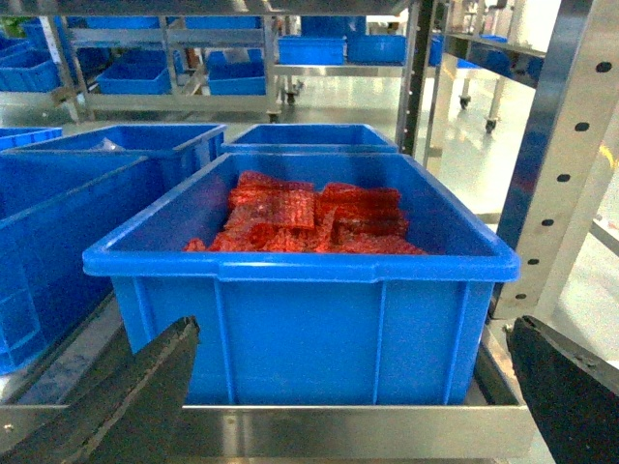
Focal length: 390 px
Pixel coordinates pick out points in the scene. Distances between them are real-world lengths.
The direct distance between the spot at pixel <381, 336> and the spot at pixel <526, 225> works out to 21.1 centimeters.
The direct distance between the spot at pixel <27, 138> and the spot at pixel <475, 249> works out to 119.2 centimeters.
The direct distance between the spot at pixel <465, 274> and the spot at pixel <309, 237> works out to 31.3 centimeters.
